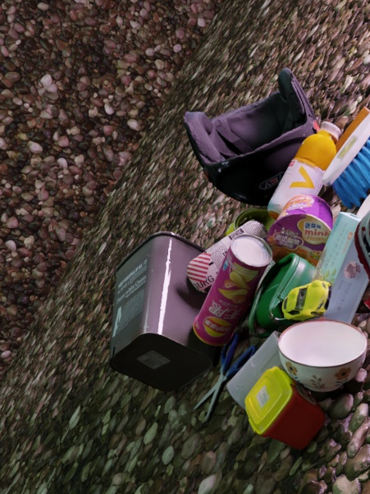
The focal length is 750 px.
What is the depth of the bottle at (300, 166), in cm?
130.4
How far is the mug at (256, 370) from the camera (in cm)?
107.3
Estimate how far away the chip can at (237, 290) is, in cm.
123.4
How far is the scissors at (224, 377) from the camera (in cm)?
126.8
